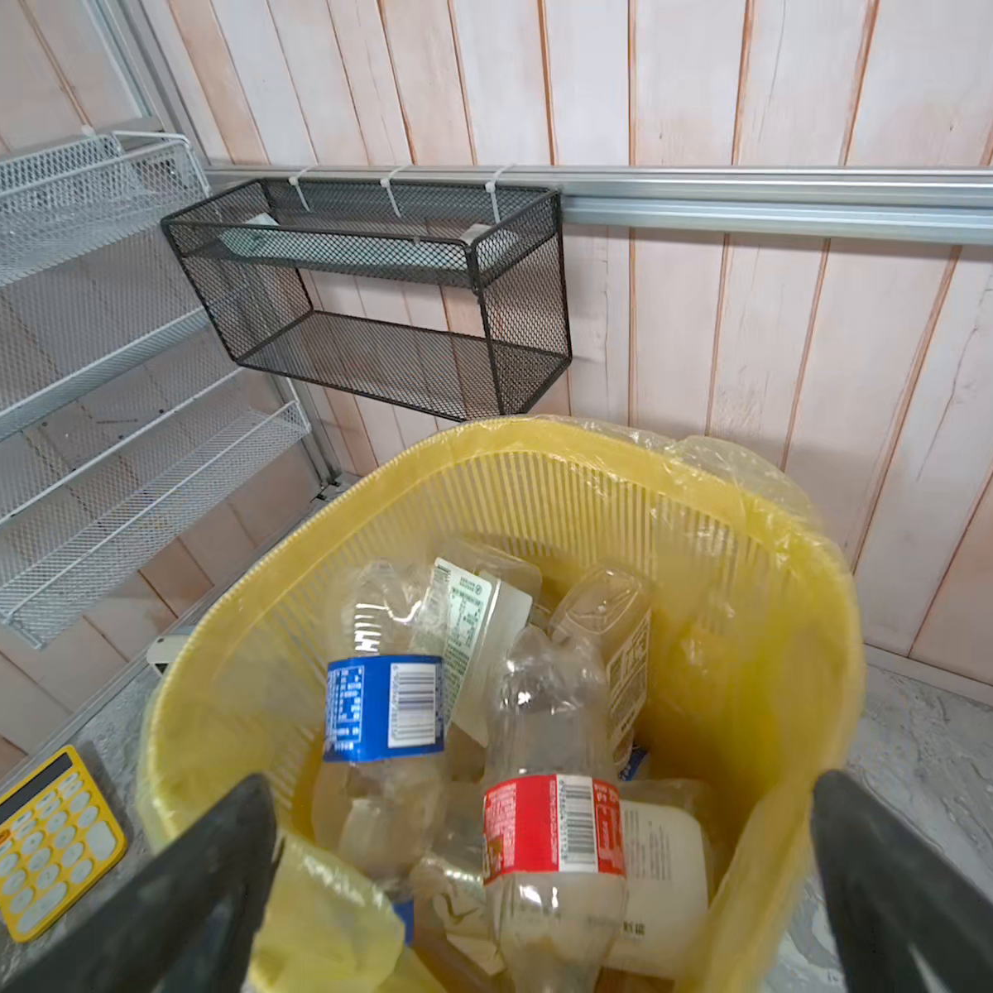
Operator: Quick one: is the blue label at (383, 691) under 13 centimeters wide? Reply YES or NO.
Robot: YES
Operator: Depth to the yellow bin, please. Answer in a sentence.
Robot: The camera sees the yellow bin at a depth of 33.0 centimeters.
Operator: what is distance of the red label at (554, 818) to the camera
Answer in a sentence.
Robot: Measured from the camera, the red label at (554, 818) is 22.2 centimeters away.
Operator: Please tell me how long the red label at (554, 818) is. Answer in a sentence.
Robot: Measured along its longest side, the red label at (554, 818) is about 5.6 centimeters.
